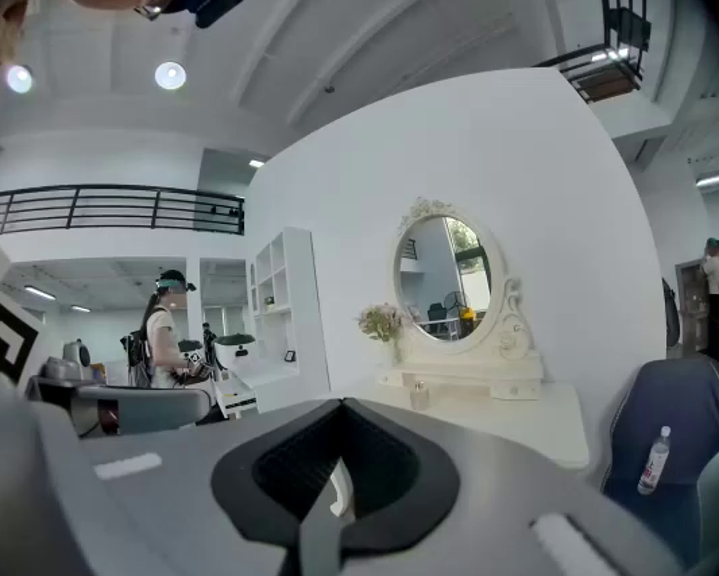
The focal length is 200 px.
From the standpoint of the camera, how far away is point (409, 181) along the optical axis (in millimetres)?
972

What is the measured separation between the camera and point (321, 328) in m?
1.545

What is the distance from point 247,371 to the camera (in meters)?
1.486

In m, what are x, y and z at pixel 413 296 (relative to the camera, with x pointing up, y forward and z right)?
(-0.039, 0.998, 0.268)

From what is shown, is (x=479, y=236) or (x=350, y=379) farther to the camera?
(x=350, y=379)

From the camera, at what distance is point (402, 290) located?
3.400 feet

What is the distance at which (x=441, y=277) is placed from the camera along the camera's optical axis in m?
0.898

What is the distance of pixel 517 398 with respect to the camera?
0.520 m

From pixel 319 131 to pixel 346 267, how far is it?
1.368 metres

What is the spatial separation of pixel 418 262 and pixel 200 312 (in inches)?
123.73

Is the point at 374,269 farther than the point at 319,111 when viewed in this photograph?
No

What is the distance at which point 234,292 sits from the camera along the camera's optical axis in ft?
13.187

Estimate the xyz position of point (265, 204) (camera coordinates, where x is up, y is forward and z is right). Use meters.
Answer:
(1.169, 2.528, -1.279)

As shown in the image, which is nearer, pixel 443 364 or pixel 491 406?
pixel 491 406

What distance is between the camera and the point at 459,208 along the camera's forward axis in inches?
30.65

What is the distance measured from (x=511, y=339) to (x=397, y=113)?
129.2 cm

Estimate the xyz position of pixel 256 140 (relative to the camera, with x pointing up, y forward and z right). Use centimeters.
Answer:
(319.5, 353.5, -212.2)

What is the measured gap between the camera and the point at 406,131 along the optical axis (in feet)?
3.155

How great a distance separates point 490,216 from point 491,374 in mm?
583

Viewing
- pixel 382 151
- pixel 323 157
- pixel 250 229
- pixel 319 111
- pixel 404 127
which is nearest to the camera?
pixel 404 127

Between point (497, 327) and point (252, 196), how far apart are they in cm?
364.3

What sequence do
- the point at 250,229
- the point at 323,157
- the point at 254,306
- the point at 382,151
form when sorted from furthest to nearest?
the point at 250,229 → the point at 254,306 → the point at 323,157 → the point at 382,151

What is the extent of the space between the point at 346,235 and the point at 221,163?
14.626 ft
